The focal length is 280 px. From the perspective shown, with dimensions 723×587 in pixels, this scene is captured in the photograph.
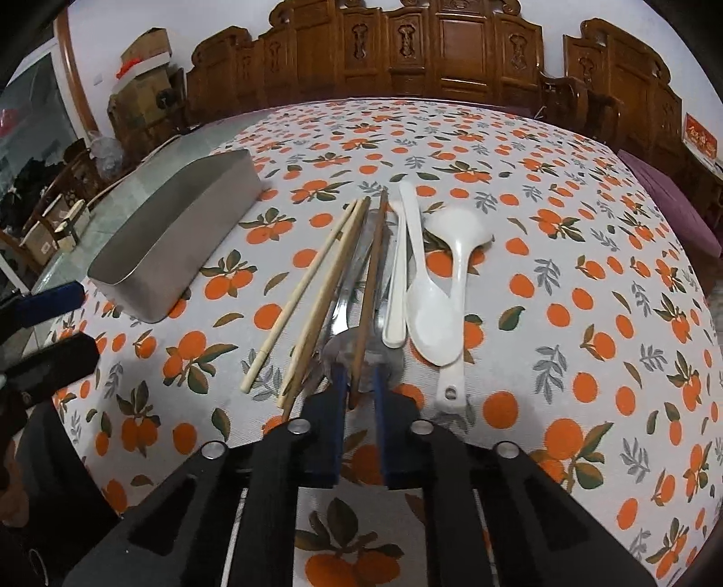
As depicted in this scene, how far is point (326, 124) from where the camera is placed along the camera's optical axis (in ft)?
1.42

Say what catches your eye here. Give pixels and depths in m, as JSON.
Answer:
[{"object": "white spoons", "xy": [429, 306], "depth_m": 0.161}, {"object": "pale chopsticks", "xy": [300, 292], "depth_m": 0.189}, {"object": "brown chopstick", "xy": [368, 294], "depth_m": 0.170}, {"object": "table", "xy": [587, 315], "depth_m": 0.149}, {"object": "tray", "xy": [180, 253], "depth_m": 0.198}, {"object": "metal spoon", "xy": [342, 347], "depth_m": 0.145}]

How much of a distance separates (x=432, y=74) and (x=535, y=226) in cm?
112.4

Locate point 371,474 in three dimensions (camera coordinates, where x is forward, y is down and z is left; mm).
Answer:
(118, 83, -6)

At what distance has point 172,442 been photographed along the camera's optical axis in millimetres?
132

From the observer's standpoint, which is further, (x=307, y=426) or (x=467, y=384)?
(x=467, y=384)

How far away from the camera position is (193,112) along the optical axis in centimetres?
133.0

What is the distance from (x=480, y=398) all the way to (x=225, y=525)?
13.1 cm

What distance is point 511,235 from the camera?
20.4 cm

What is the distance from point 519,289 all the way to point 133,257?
0.38 m

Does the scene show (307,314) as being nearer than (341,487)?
No

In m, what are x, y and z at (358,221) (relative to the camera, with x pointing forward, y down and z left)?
(0.227, -0.070, 0.001)

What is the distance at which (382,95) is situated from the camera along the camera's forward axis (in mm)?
989

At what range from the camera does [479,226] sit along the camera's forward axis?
0.18 meters

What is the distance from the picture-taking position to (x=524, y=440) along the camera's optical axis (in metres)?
0.11

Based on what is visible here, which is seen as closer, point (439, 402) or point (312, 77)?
point (439, 402)

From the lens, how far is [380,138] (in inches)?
13.99

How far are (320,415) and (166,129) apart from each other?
209.4 centimetres
